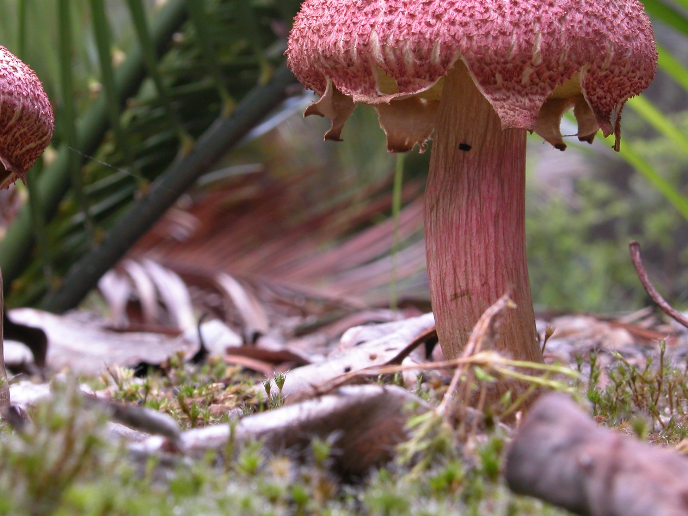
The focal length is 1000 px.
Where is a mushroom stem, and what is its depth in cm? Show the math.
Pixel: (476, 223)
Endpoints: (460, 63), (500, 350)
Apparent size = √((500 - 460)² + (350 - 63)²) = 290 px
Real size ≈ 8.4 cm
Distance from the camera = focal length × real size / apparent size = 1000 × 8.4 / 290 = 29.0 cm
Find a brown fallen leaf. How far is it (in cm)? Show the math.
Pixel: (321, 417)
Endpoints: (132, 447), (424, 406)
Apparent size = √((424 - 132)² + (447 - 406)²) = 295 px
Real size ≈ 6.5 cm
Distance from the camera = focal length × real size / apparent size = 1000 × 6.5 / 295 = 22.0 cm
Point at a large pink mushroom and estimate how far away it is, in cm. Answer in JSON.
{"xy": [475, 72], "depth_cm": 25.4}
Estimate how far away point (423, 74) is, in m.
0.255
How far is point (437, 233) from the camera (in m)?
0.297
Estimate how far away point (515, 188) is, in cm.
29.3
